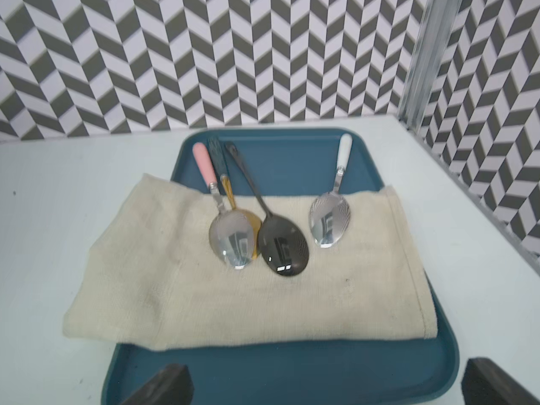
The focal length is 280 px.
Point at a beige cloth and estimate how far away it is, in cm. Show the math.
Position in the image: (254, 293)
Edges: (88, 260), (426, 276)
Apparent size = sqrt((426 - 88)^2 + (276 - 260)^2) = 338 px
Real size ≈ 25.5 cm
Depth = focal length * real size / apparent size = 280 * 25.5 / 338 = 21.1 cm
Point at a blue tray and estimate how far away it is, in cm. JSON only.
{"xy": [277, 383], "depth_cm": 17.7}
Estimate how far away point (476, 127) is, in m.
0.38
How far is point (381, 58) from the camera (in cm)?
43.7
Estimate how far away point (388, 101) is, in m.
0.49
